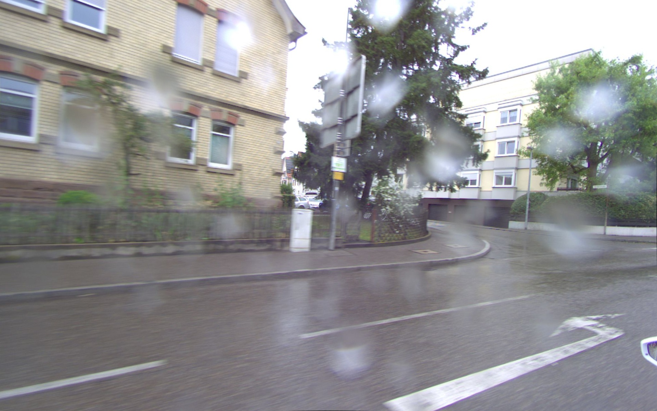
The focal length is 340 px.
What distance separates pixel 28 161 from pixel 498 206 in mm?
32847

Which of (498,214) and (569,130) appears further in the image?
(498,214)

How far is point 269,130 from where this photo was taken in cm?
1218

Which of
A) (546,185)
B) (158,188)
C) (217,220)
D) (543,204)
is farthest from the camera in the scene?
(546,185)

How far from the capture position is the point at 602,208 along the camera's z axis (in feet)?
62.8

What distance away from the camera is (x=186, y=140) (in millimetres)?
8924

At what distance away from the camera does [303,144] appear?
1971cm

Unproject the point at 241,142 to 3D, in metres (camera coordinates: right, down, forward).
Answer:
(-3.10, -2.15, 11.60)

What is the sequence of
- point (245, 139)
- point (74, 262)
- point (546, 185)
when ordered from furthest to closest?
1. point (546, 185)
2. point (245, 139)
3. point (74, 262)

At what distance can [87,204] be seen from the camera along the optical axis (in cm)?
706

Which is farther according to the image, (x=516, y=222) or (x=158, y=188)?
(x=516, y=222)

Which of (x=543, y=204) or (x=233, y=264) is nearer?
(x=233, y=264)

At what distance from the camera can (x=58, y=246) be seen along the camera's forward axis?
21.9 ft

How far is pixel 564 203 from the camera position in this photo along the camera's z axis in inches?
798

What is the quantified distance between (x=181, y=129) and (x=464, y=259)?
8.33m

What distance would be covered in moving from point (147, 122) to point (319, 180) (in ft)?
27.1

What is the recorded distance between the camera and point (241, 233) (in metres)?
8.64

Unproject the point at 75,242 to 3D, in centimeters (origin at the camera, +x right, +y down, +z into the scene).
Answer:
(-518, 68, 684)

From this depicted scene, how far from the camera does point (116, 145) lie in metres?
9.13

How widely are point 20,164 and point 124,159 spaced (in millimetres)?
2189

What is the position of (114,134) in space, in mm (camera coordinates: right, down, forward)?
(-5162, -1685, 8014)

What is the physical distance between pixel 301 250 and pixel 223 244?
1.97 m

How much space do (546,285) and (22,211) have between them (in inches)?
458
